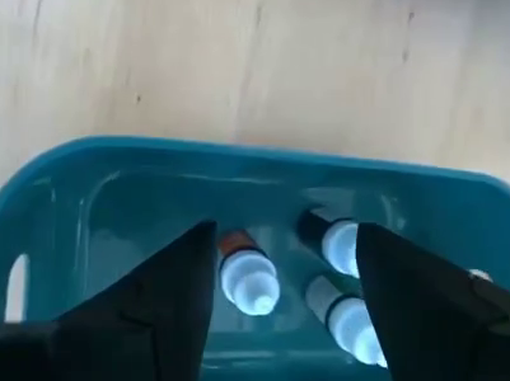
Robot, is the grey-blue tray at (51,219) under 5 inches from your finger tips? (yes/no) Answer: Yes.
